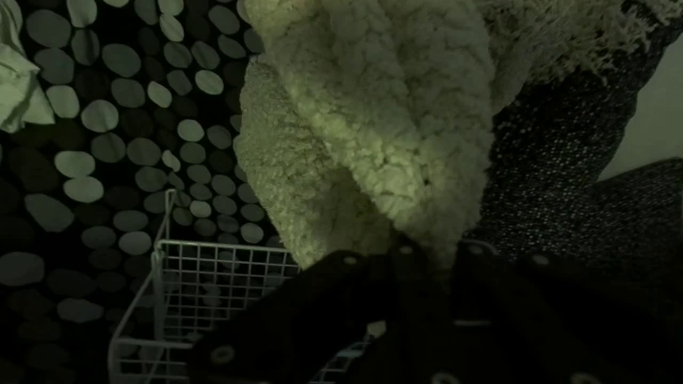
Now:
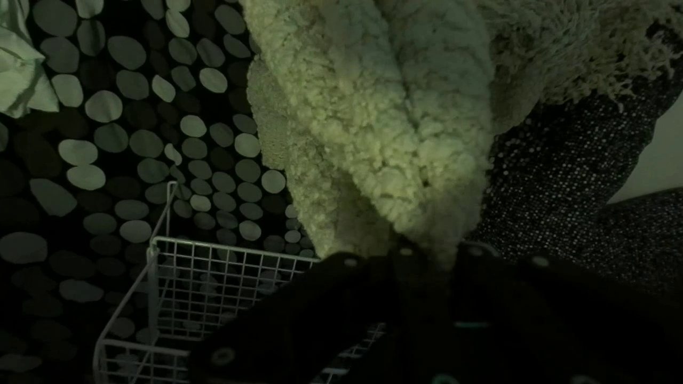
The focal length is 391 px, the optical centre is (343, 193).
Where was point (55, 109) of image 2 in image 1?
[51, 121]
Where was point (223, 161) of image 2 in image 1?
[222, 164]
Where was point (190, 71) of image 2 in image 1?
[186, 75]
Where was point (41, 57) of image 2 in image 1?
[36, 69]
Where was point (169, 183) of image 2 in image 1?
[168, 191]
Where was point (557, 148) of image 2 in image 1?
[548, 125]
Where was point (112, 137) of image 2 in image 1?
[109, 147]
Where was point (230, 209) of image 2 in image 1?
[231, 212]
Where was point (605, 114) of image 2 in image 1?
[590, 89]
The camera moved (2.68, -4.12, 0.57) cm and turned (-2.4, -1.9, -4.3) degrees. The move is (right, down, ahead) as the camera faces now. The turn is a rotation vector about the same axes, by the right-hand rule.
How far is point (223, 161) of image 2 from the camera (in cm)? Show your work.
Same point in image 1: (222, 164)
Lens distortion: small
Corrected for the turn = (222, 164) rotated by (2.4, 1.9, 4.3) degrees = (239, 139)
Shift in y = 139 − 161 = -22 px
Pixels from centre = 139 − 193 = -54 px
Depth = (focal length × move down − pixels from centre × move ahead) / shift = (391 × (-4.12) − (-54) × 0.57) / (-22) = (-1610.92 − (-30.78)) / (-22) = -1580.14 / (-22) = 71.8 cm
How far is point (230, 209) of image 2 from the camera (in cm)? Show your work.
Same point in image 1: (231, 212)
Lens distortion: small
Corrected for the turn = (231, 212) rotated by (2.4, 1.9, 4.3) degrees = (244, 188)
Shift in y = 188 − 209 = -21 px
Pixels from centre = 188 − 193 = -5 px
Depth = (focal length × move down − pixels from centre × move ahead) / shift = (391 × (-4.12) − (-5) × 0.57) / (-21) = (-1610.92 − (-2.85)) / (-21) = -1608.07 / (-21) = 76.6 cm
